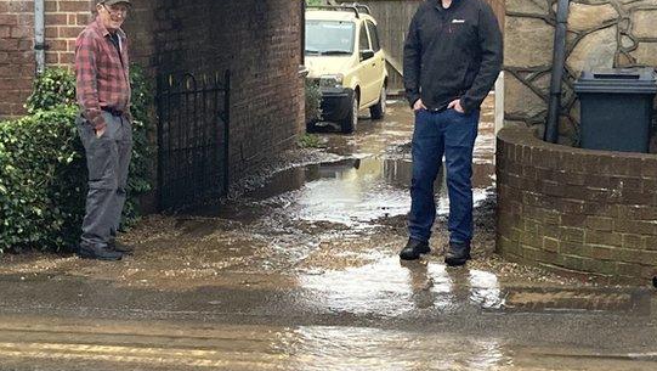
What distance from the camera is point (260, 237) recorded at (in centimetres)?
1063

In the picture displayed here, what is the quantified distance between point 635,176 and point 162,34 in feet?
16.3

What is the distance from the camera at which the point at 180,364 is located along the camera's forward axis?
7010 mm

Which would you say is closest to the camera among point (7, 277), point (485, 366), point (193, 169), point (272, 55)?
point (485, 366)

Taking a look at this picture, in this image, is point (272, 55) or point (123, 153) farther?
point (272, 55)

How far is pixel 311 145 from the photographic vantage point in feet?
57.0

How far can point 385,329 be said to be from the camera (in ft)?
25.3

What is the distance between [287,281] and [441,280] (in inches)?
40.8

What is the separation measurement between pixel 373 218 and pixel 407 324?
393 centimetres

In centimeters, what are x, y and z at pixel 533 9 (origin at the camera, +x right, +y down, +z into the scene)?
(153, -132, 983)

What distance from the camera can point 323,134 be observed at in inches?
755

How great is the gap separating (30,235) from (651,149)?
181 inches

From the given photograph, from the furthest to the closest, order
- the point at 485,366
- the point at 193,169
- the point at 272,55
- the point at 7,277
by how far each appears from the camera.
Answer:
the point at 272,55 → the point at 193,169 → the point at 7,277 → the point at 485,366

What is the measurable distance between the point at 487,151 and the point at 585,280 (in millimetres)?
8376

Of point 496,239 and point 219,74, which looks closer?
point 496,239

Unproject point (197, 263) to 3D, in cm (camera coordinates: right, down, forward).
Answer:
(-95, 56, 955)

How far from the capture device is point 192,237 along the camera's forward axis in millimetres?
10615

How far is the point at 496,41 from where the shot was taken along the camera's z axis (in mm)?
8893

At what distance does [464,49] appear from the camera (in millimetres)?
8952

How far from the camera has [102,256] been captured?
954 cm

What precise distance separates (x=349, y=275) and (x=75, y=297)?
1.89m

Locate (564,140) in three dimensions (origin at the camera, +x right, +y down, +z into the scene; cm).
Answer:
(178, -34, 998)
